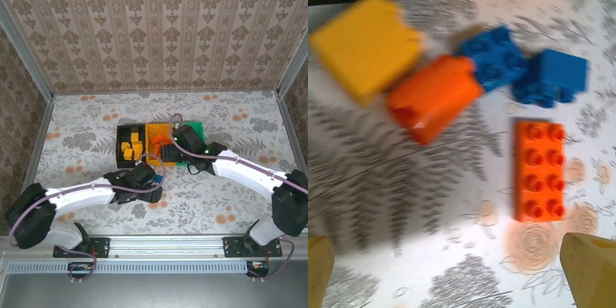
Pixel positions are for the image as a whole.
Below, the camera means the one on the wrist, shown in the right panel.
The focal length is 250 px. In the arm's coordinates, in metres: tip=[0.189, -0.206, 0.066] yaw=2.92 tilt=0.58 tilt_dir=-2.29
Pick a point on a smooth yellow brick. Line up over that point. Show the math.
Smooth yellow brick: at (366, 48)
Going straight down, the gripper lands at: (418, 218)
Offset right in the image ~ -0.029 m
Offset up in the image ~ 0.083 m
Image right, in the arm's axes = (cos(yaw), sin(yaw)) = (cos(2.92), sin(2.92)) = (-0.976, 0.220)
Image up, in the arm's axes = (-sin(yaw), cos(yaw)) = (-0.220, -0.976)
Move = offset right * image right + offset up * image up = -0.029 * (-0.976, 0.220) + 0.083 * (-0.220, -0.976) = (0.010, -0.087) m
Goal = tip + move = (0.189, -0.206) + (0.010, -0.087) = (0.199, -0.293) m
Length of the move = sqrt(0.010**2 + (-0.087)**2) = 0.088 m
Lined up before the move (within 0.02 m)? 0.088 >= 0.02, so no
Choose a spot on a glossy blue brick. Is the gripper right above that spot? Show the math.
Glossy blue brick: at (494, 57)
Going straight down, the gripper lands at: (418, 218)
Offset right in the image ~ 0.040 m
Offset up in the image ~ 0.090 m
Image right, in the arm's axes = (cos(yaw), sin(yaw)) = (cos(2.92), sin(2.92)) = (-0.976, 0.220)
Image up, in the arm's axes = (-sin(yaw), cos(yaw)) = (-0.220, -0.976)
Move = offset right * image right + offset up * image up = 0.040 * (-0.976, 0.220) + 0.090 * (-0.220, -0.976) = (-0.059, -0.079) m
Goal = tip + move = (0.189, -0.206) + (-0.059, -0.079) = (0.130, -0.285) m
Length of the move = sqrt((-0.059)**2 + (-0.079)**2) = 0.099 m
Lined up (within 0.02 m)? 0.099 >= 0.02, so no
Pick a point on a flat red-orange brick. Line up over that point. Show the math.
Flat red-orange brick: at (540, 169)
Going straight down, the gripper lands at: (418, 218)
Offset right in the image ~ 0.077 m
Offset up in the image ~ 0.028 m
Image right, in the arm's axes = (cos(yaw), sin(yaw)) = (cos(2.92), sin(2.92)) = (-0.976, 0.220)
Image up, in the arm's axes = (-sin(yaw), cos(yaw)) = (-0.220, -0.976)
Move = offset right * image right + offset up * image up = 0.077 * (-0.976, 0.220) + 0.028 * (-0.220, -0.976) = (-0.081, -0.010) m
Goal = tip + move = (0.189, -0.206) + (-0.081, -0.010) = (0.108, -0.216) m
Length of the move = sqrt((-0.081)**2 + (-0.010)**2) = 0.082 m
Lined up before the move (within 0.02 m)? 0.082 >= 0.02, so no
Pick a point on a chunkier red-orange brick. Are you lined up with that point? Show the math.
Chunkier red-orange brick: at (434, 96)
Going straight down, the gripper lands at: (418, 218)
Offset right in the image ~ 0.002 m
Offset up in the image ~ 0.063 m
Image right, in the arm's axes = (cos(yaw), sin(yaw)) = (cos(2.92), sin(2.92)) = (-0.976, 0.220)
Image up, in the arm's axes = (-sin(yaw), cos(yaw)) = (-0.220, -0.976)
Move = offset right * image right + offset up * image up = 0.002 * (-0.976, 0.220) + 0.063 * (-0.220, -0.976) = (-0.016, -0.061) m
Goal = tip + move = (0.189, -0.206) + (-0.016, -0.061) = (0.173, -0.267) m
Length of the move = sqrt((-0.016)**2 + (-0.061)**2) = 0.063 m
Lined up (within 0.02 m)? 0.063 >= 0.02, so no
